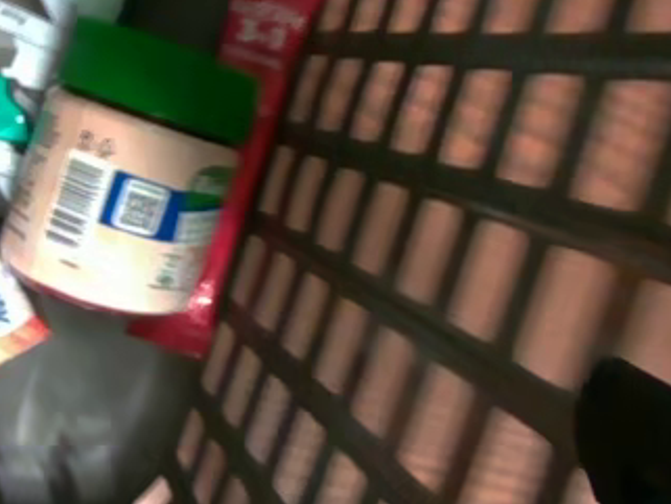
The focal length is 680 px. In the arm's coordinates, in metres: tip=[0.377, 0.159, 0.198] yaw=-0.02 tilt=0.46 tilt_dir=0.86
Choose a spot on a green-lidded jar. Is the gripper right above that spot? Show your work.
Green-lidded jar: pixel (145, 128)
Spot straight below the gripper: (131, 227)
Offset right in the image ≈ 0.004 m
Offset up in the image ≈ 0.029 m
Image right, in the arm's axes = (cos(yaw), sin(yaw)) = (cos(-0.02), sin(-0.02)) = (1.000, -0.020)
Image up, in the arm's axes = (-sin(yaw), cos(yaw)) = (0.020, 1.000)
Move = offset right · image right + offset up · image up = 0.004 · (1.000, -0.020) + 0.029 · (0.020, 1.000) = (0.005, 0.029) m
New position = tip + move = (0.377, 0.159) + (0.005, 0.029) = (0.382, 0.188) m
Distance to move = √(0.005² + 0.029²) = 0.029 m
Lined up (within 0.02 m)? 0.029 ≥ 0.02, so no
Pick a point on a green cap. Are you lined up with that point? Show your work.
Green cap: pixel (130, 70)
Spot straight below the gripper: (131, 227)
Offset right in the image ≈ 0.000 m
Offset up in the image ≈ 0.046 m
Image right, in the arm's axes = (cos(yaw), sin(yaw)) = (cos(-0.02), sin(-0.02)) = (1.000, -0.020)
Image up, in the arm's axes = (-sin(yaw), cos(yaw)) = (0.020, 1.000)
Move = offset right · image right + offset up · image up = 0.000 · (1.000, -0.020) + 0.046 · (0.020, 1.000) = (0.001, 0.046) m
New position = tip + move = (0.377, 0.159) + (0.001, 0.046) = (0.378, 0.205) m
Distance to move = √(0.001² + 0.046²) = 0.046 m
Lined up (within 0.02 m)? 0.046 ≥ 0.02, so no
